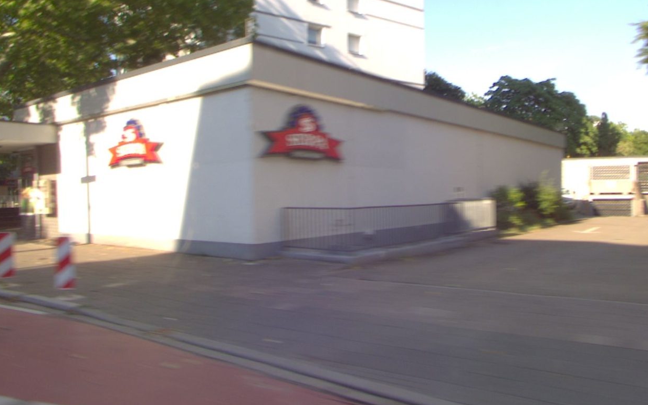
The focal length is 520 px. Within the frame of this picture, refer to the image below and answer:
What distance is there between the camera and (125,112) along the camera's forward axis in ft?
46.7

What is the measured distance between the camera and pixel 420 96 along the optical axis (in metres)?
15.8

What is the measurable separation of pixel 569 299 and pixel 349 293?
120 inches

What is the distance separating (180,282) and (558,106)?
62591mm

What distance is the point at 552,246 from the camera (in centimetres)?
1430

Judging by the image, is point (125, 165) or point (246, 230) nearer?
point (246, 230)

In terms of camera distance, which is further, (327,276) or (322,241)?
(322,241)

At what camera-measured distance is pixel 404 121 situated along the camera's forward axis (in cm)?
1528

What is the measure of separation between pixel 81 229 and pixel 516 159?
673 inches

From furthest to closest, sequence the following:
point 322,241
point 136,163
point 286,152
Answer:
1. point 136,163
2. point 322,241
3. point 286,152

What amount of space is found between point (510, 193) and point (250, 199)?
11.8 metres

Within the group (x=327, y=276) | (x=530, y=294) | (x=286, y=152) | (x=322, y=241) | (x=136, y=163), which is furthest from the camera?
(x=136, y=163)

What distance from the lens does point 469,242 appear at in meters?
15.3

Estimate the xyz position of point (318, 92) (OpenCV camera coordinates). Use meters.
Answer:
(-0.10, -2.51, 12.29)

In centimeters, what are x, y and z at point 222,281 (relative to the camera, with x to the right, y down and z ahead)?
(-171, 130, 895)

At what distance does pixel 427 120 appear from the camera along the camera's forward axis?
53.4 ft

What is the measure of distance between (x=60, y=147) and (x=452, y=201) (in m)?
12.2

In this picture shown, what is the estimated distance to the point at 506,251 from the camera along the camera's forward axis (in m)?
12.7

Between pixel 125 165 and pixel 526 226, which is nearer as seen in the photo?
pixel 125 165

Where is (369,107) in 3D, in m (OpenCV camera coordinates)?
(1.24, -2.44, 13.72)

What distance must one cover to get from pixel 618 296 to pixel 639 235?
510 inches

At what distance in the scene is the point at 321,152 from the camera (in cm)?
1229

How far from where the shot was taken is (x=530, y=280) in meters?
8.19
